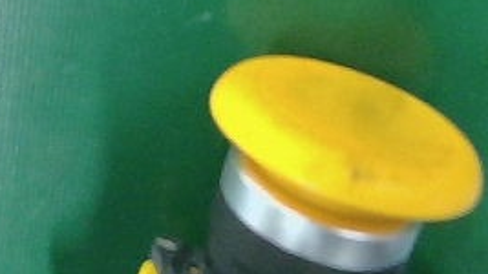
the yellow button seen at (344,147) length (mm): 42
